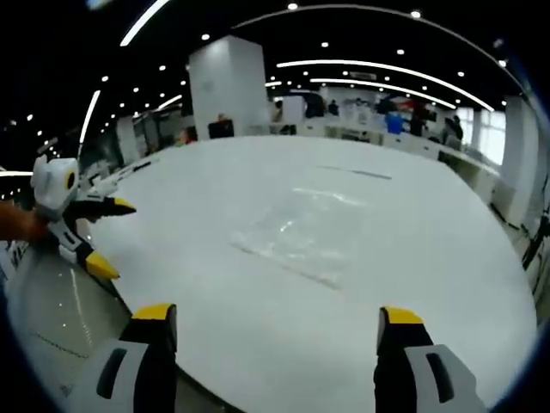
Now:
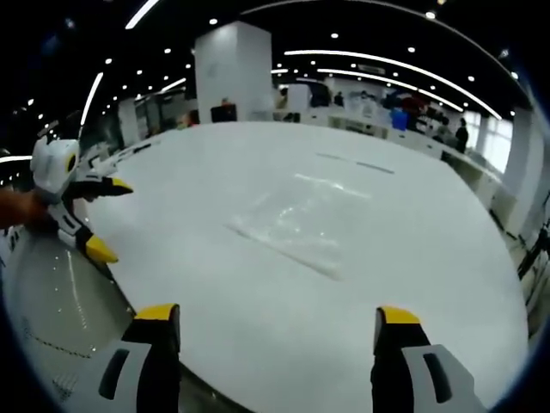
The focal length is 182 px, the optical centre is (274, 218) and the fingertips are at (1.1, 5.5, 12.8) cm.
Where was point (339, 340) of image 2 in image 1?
[340, 347]
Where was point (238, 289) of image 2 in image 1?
[241, 302]
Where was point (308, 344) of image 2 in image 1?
[310, 353]
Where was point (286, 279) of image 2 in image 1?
[289, 291]
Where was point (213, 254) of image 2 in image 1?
[216, 270]
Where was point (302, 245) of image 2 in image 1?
[304, 257]
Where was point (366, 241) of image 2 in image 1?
[367, 249]
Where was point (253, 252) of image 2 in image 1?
[256, 266]
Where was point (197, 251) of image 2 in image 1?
[200, 268]
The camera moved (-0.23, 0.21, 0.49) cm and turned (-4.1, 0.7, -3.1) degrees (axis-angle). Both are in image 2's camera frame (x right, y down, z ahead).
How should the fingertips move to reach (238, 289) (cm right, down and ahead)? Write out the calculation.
In image 1: (241, 302)
Lens distortion: small
Without the rotation = (241, 302) rotated by (4.1, -0.7, 3.1) degrees = (236, 285)
Disparity in y = 285 - 289 = -4 px, too small to triangulate
Estimated depth: about 18.3 cm
Right of the camera: about -3.9 cm
Down from the camera: about 7.6 cm
Offset = (right, down, depth) - fingertips = (-3.9, 7.6, 18.3) - (1.1, 5.5, 12.8) = (-5.0, 2.1, 5.5) cm
Would closing now pinch that exact spot? no
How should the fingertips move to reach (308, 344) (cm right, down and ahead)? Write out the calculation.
In image 1: (310, 353)
Lens distortion: too large to triangulate
Estimated depth: about 13.4 cm
Right of the camera: about 3.0 cm
Down from the camera: about 11.3 cm
Offset = (right, down, depth) - fingertips = (3.0, 11.3, 13.4) - (1.1, 5.5, 12.8) = (1.9, 5.8, 0.6) cm
Would closing now pinch that exact spot? no
